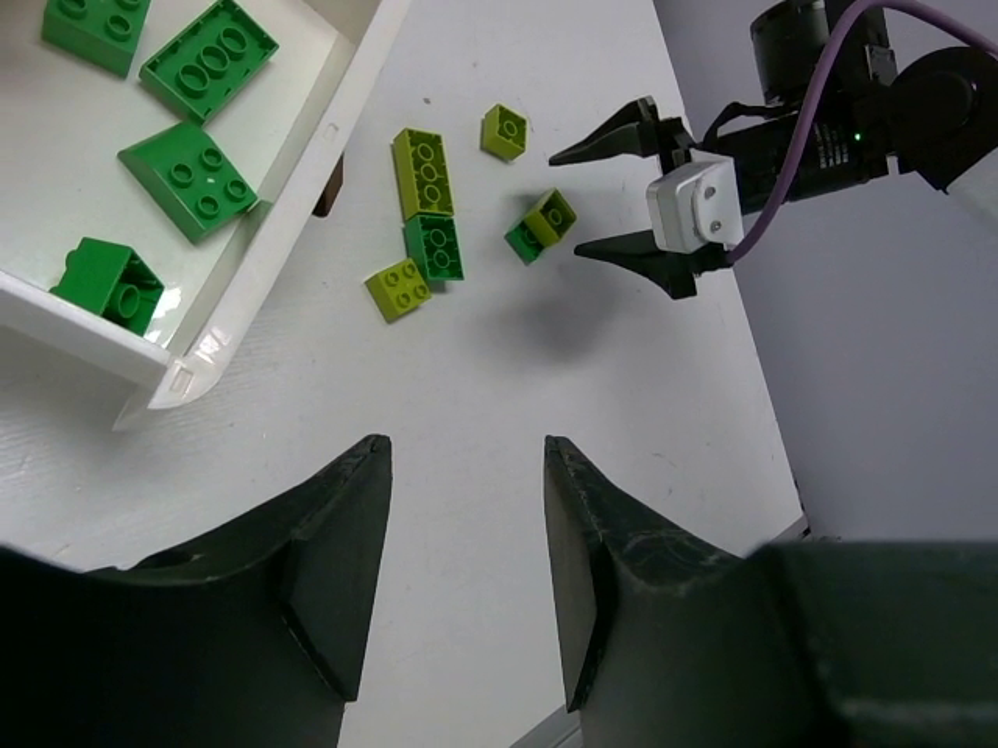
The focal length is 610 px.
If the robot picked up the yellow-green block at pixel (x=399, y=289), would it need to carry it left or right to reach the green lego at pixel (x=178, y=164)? left
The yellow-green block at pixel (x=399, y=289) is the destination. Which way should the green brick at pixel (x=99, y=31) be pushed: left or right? right
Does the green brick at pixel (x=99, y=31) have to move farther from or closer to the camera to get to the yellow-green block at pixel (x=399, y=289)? farther
